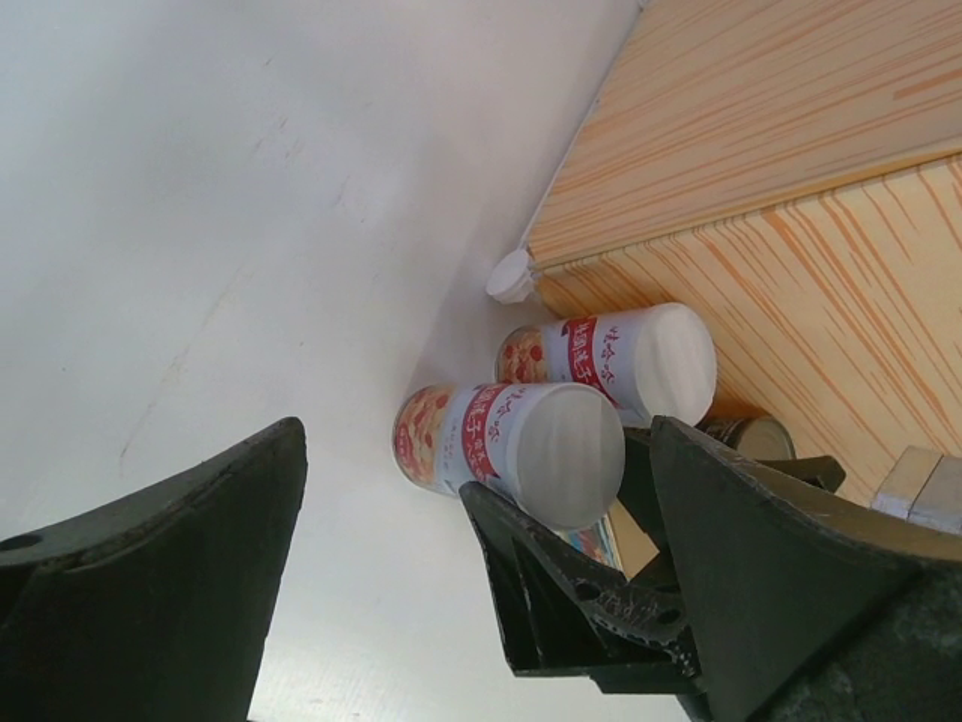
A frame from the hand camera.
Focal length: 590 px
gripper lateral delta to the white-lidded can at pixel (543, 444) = right by 1.1 in
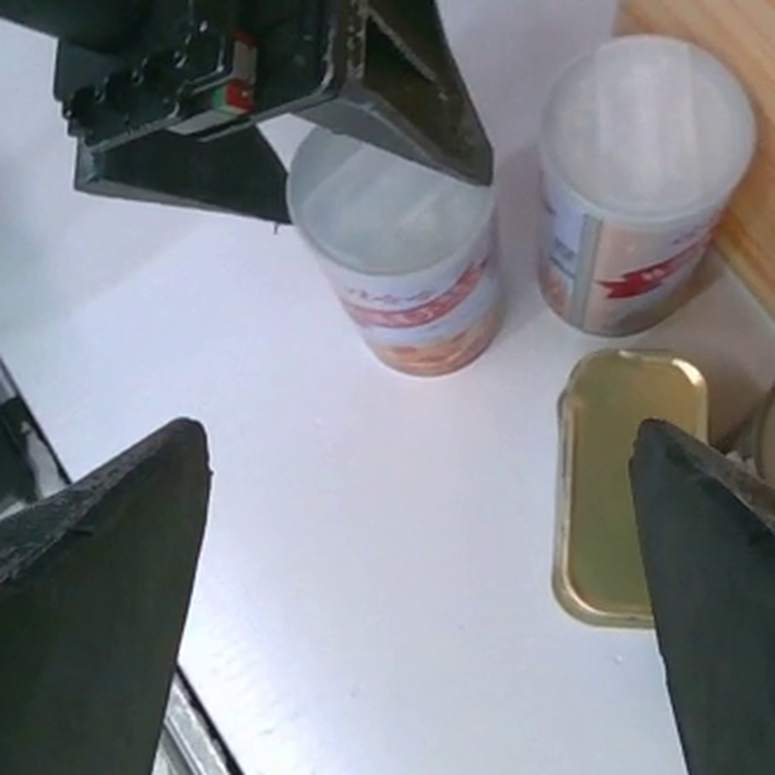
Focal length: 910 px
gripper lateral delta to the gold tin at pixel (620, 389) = right by 2.9 in
